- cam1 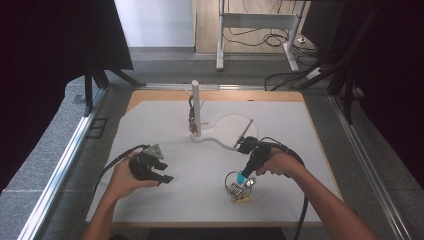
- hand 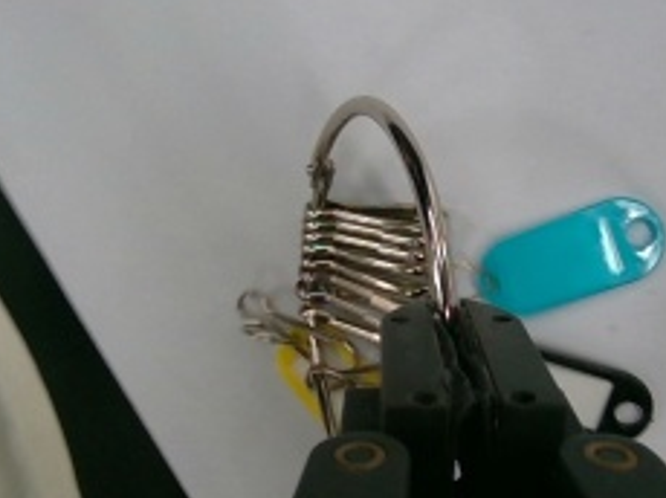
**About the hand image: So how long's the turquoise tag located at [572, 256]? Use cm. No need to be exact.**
5

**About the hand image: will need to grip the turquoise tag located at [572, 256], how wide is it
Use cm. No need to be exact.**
2

